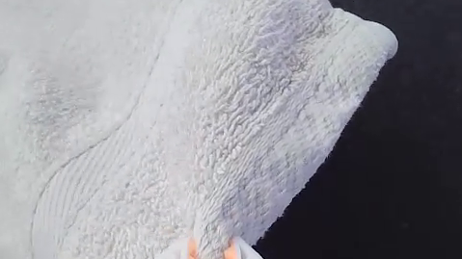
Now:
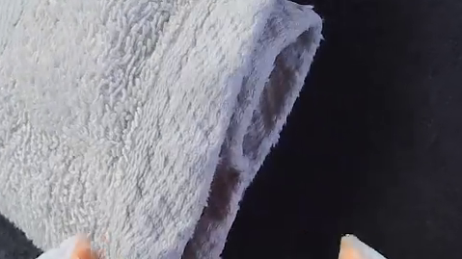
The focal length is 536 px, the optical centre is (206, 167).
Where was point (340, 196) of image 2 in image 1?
out of view
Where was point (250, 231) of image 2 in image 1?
out of view
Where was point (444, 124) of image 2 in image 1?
out of view
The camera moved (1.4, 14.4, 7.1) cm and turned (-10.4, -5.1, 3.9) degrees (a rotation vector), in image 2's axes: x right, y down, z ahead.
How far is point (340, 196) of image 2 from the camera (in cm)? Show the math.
Same point in image 1: out of view, so can't triangulate
Estimated depth ~ 12.1 cm
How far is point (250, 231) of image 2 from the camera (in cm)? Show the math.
Same point in image 1: out of view, so can't triangulate
Estimated depth ~ 13.0 cm
